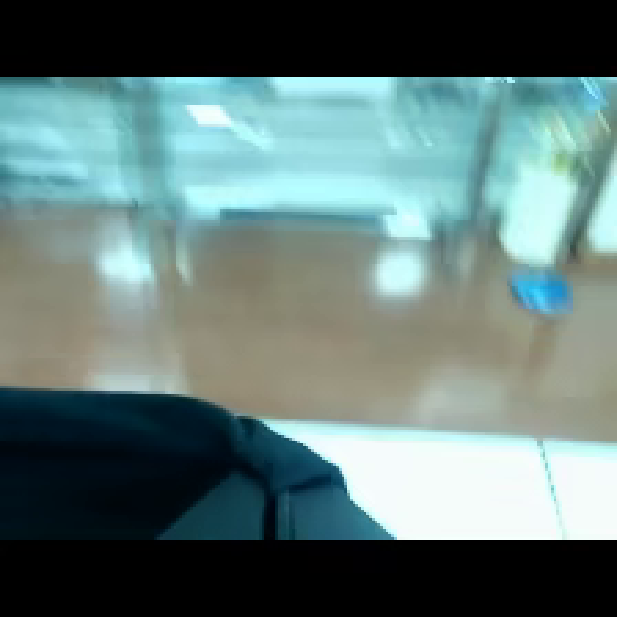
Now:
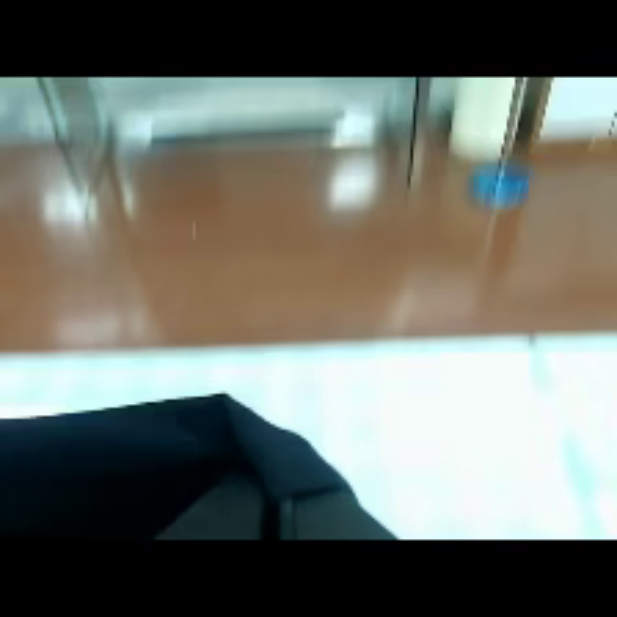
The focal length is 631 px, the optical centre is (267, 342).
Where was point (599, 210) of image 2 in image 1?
out of view
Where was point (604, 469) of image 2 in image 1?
out of view
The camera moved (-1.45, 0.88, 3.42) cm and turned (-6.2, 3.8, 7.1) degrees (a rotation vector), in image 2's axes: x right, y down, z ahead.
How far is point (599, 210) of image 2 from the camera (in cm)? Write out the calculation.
Match in image 1: out of view, so can't triangulate
Depth ≈ 107.7 cm
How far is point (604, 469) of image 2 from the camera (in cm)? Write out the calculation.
Match in image 1: out of view, so can't triangulate
Depth ≈ 74.4 cm
